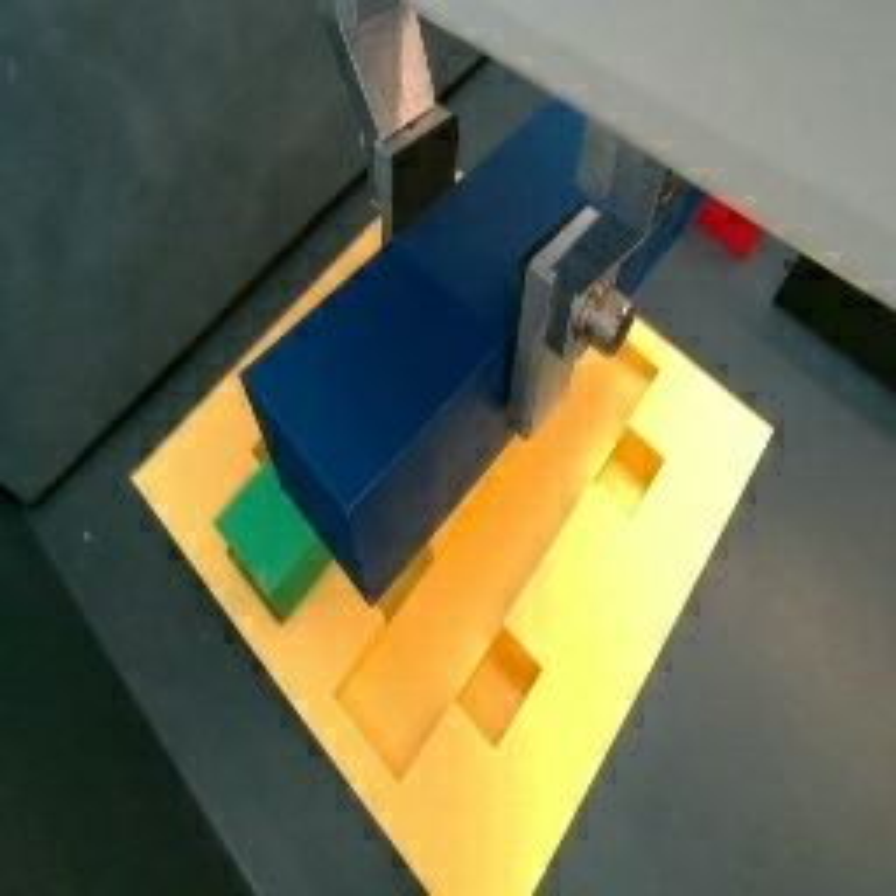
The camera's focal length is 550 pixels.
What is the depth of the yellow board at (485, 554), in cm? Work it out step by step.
Real size ≈ 24.0 cm
Edges: (291, 698), (716, 385)
Size in the image = √((716 - 291)² + (698 - 385)²) = 528 px
Distance = focal length × real size / size in the image = 550 × 24.0 / 528 = 25.0 cm
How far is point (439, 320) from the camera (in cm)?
12.2
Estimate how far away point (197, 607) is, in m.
0.301
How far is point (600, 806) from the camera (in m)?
0.265
